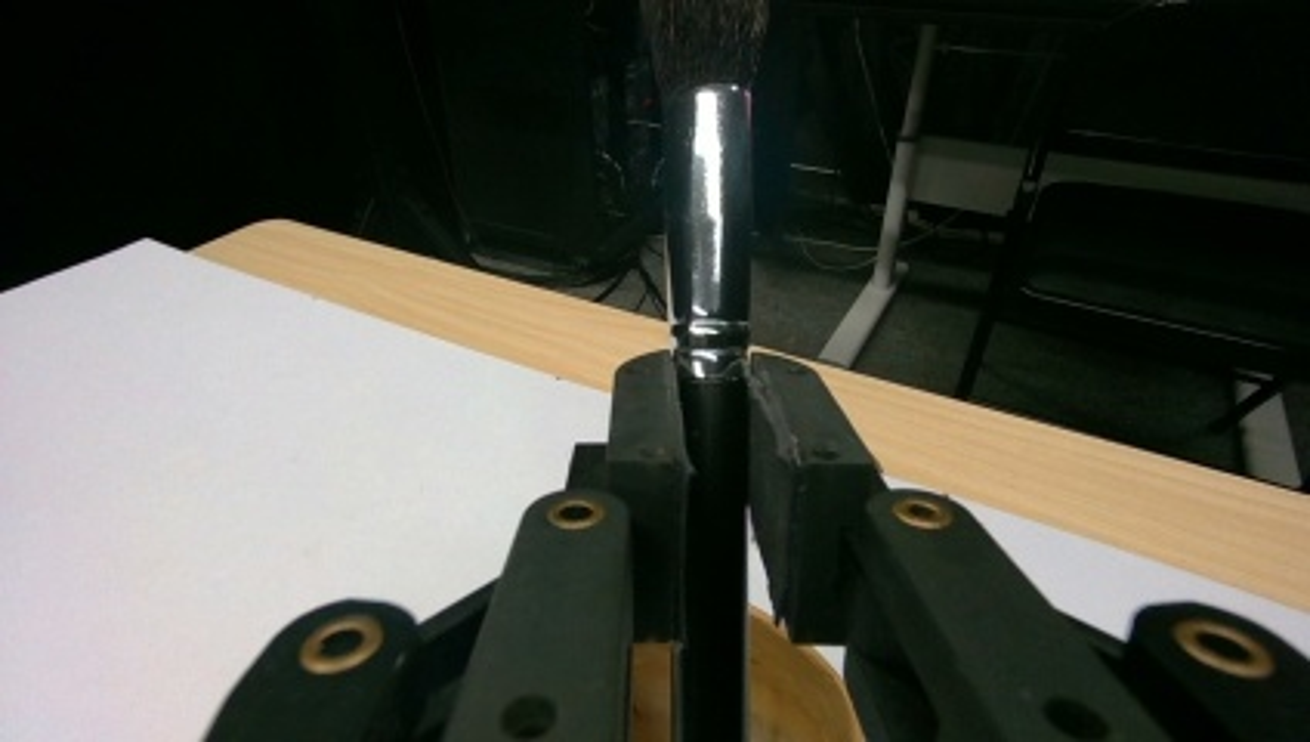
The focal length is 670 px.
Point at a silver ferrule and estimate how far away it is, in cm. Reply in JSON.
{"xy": [705, 112], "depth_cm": 8.7}
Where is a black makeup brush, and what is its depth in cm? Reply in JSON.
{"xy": [705, 32], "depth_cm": 8.6}
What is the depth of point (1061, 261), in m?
0.889
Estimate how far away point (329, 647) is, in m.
0.057
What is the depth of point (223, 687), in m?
0.231
